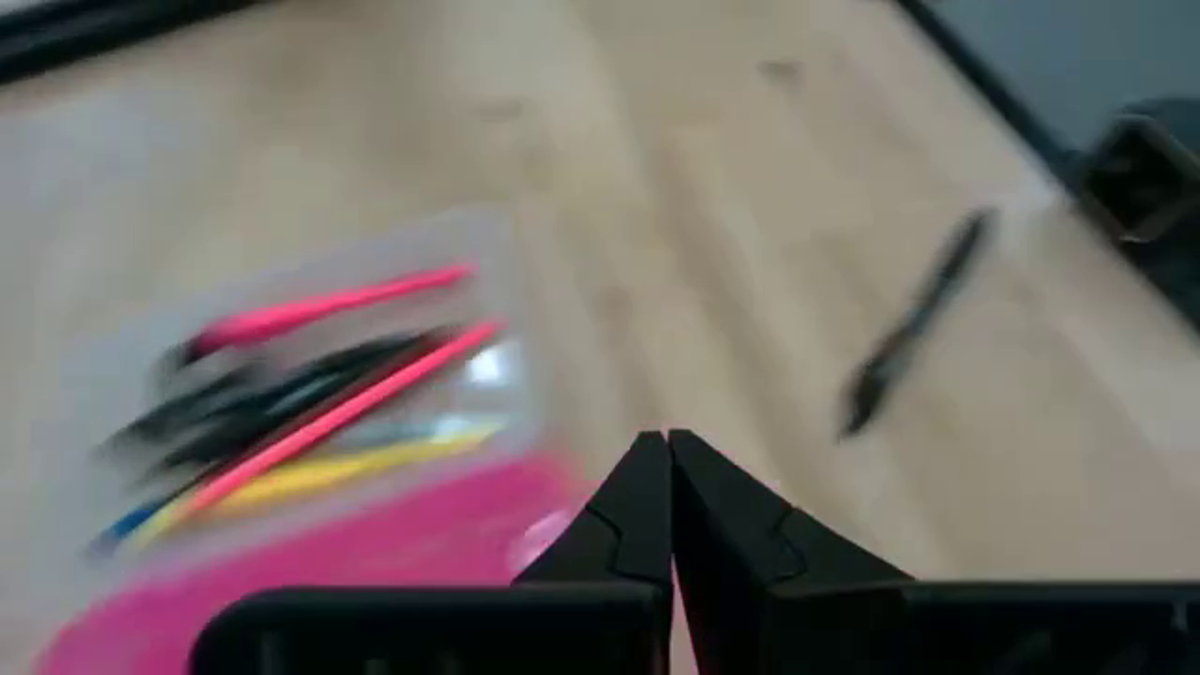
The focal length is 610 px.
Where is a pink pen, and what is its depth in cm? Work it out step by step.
Location: (252, 327)
Endpoints: (188, 343), (471, 268)
Size in the image = √((471 - 188)² + (343 - 268)²) = 293 px
Real size ≈ 14.8 cm
Distance = focal length × real size / size in the image = 610 × 14.8 / 293 = 30.8 cm
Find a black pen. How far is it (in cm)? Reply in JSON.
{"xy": [876, 375], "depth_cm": 26.4}
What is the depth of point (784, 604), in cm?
5.3
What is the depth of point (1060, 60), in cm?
32.8
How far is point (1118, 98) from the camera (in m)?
0.306
